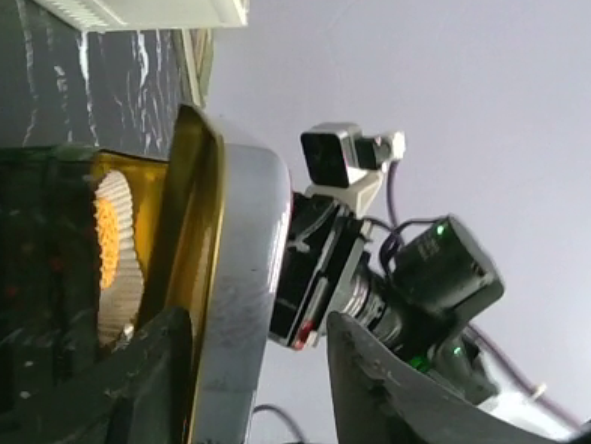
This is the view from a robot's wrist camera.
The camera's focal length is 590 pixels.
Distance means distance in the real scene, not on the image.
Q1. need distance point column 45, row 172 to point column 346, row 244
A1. 24.5 centimeters

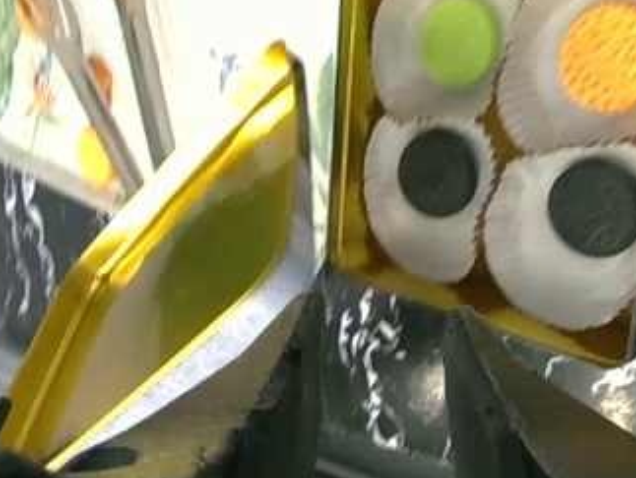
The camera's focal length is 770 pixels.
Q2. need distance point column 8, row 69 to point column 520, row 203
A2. 51.6 centimeters

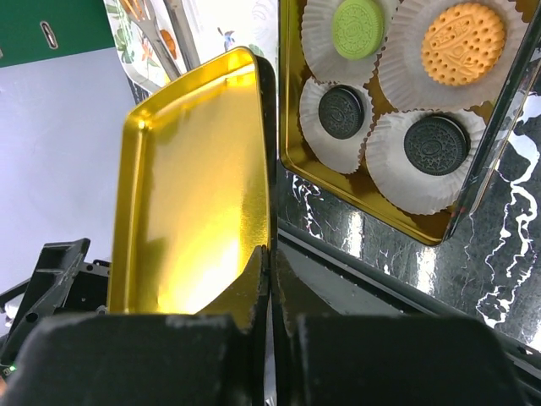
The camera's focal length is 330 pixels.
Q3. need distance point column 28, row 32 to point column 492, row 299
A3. 72.5 centimeters

